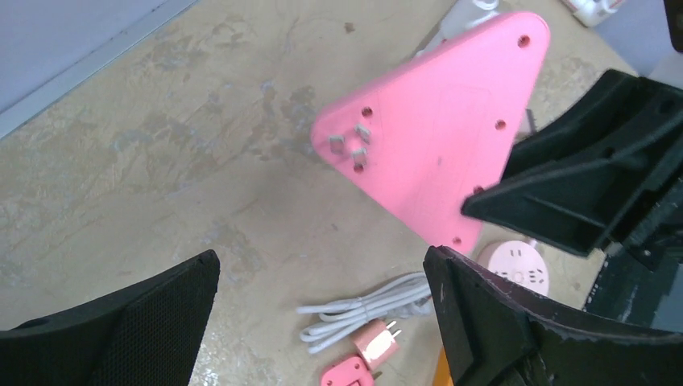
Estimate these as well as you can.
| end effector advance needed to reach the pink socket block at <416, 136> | 7.8 centimeters |
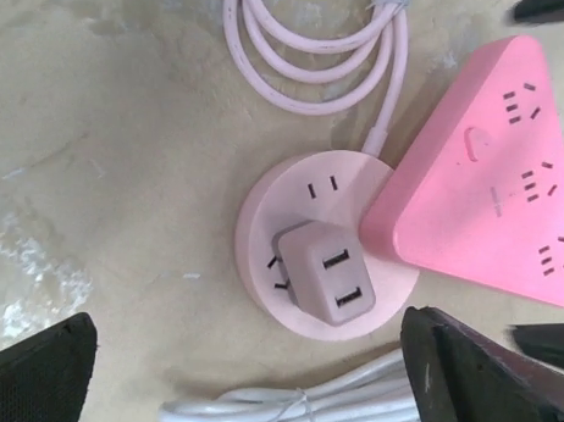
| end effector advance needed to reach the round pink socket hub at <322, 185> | 11.2 centimeters |
